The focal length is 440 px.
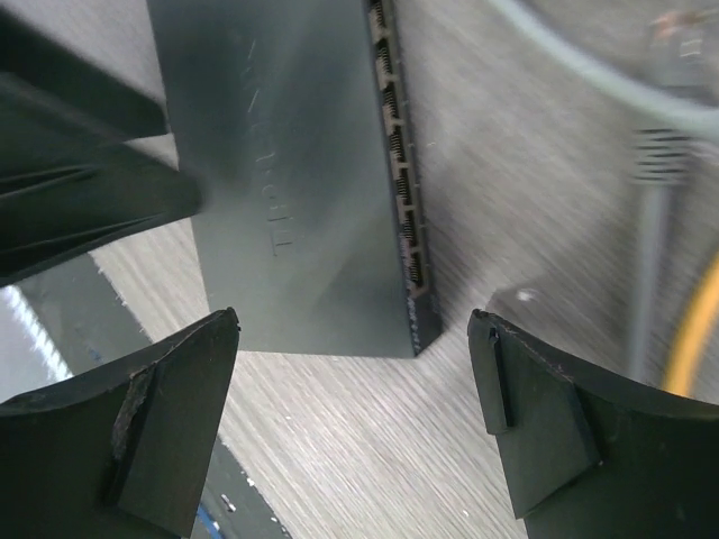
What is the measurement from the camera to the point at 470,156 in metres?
0.15

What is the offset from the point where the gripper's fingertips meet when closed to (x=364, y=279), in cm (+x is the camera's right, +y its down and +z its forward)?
(0.4, -1.4, 0.2)

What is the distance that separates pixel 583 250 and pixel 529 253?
0.053ft

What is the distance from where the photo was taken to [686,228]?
0.12 metres

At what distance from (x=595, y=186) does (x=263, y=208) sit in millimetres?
115

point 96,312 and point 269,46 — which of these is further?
point 96,312

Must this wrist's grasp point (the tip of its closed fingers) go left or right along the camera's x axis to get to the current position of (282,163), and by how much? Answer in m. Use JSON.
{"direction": "left", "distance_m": 0.026}

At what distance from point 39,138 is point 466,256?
0.13 metres

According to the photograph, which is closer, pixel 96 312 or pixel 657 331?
pixel 657 331

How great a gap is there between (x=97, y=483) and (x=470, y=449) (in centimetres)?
13.6

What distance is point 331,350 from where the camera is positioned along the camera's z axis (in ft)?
0.54

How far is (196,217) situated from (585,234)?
152mm

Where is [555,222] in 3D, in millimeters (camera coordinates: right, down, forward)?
(62, -15, 140)

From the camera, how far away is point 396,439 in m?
0.19

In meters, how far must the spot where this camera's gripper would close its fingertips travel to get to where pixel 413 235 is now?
0.04

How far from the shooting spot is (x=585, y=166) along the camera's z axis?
0.13 meters

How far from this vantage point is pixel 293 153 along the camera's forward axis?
0.513ft

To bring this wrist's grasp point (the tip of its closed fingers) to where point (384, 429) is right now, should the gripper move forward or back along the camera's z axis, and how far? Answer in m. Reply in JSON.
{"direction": "forward", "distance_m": 0.042}

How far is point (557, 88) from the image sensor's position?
0.13 meters

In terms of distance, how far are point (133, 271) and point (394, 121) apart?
20.1cm

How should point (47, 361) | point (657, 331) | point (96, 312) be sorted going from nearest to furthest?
point (657, 331)
point (96, 312)
point (47, 361)

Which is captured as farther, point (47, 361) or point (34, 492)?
point (47, 361)

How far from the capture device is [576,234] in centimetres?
13.7

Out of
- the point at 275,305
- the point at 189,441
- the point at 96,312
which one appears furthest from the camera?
the point at 96,312

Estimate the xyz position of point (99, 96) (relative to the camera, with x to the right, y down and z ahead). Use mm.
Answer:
(-116, -77, 193)

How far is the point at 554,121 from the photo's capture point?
134mm

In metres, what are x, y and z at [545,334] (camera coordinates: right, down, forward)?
(0.062, 0.022, 0.148)
